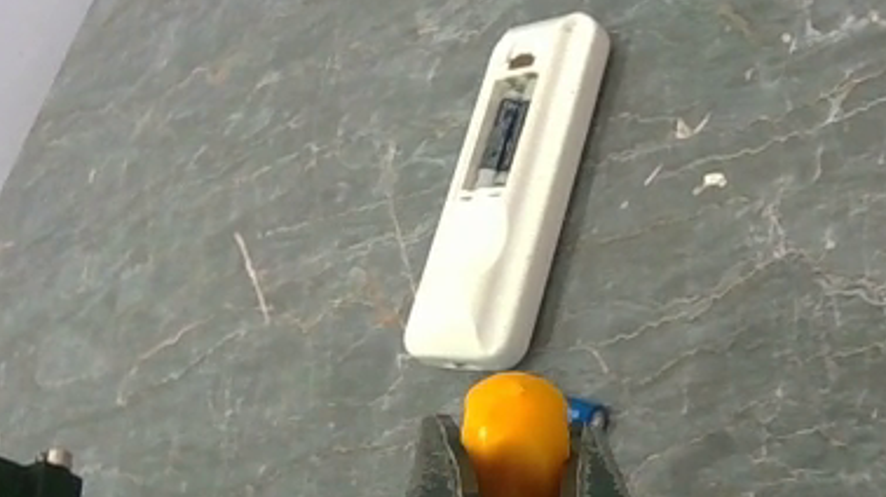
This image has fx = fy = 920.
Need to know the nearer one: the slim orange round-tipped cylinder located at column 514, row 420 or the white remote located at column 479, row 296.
slim orange round-tipped cylinder
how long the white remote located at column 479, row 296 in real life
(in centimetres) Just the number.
12.8
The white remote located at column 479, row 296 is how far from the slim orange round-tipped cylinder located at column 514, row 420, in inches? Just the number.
6.8
